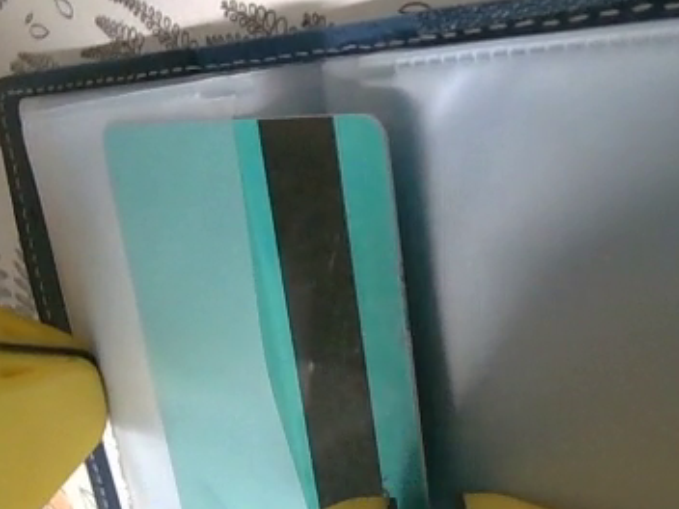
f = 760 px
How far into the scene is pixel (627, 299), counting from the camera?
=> Approx. 7.6 cm
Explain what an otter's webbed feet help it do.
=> An otter's webbed feet help it swim.
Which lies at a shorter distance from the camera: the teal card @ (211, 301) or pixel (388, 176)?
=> Pixel (388, 176)
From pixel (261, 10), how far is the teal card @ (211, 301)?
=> Approx. 4.4 cm
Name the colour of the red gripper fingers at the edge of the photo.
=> They're yellow, not red.
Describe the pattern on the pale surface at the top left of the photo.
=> It has dark, leafy plant drawings on a pale background.
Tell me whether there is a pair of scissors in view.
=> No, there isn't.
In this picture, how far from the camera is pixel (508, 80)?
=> Approx. 8.0 cm
